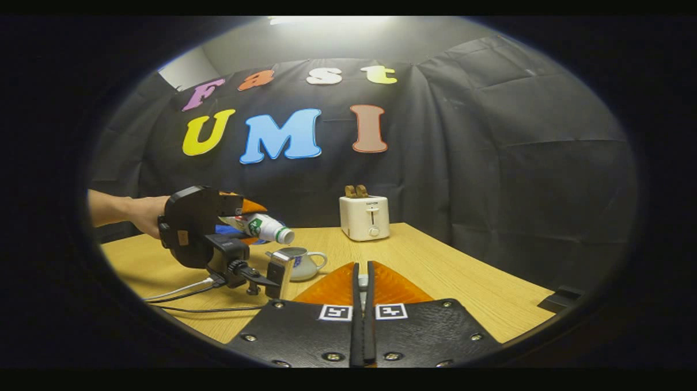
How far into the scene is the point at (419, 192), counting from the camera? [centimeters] 72.7
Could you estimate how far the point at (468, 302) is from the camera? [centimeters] 15.5
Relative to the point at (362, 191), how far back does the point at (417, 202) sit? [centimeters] 14.7
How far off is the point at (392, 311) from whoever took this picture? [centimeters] 5.8
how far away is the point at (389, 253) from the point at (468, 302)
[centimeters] 26.6
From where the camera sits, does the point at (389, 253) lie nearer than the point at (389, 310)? No
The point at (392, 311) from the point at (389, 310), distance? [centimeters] 0.2
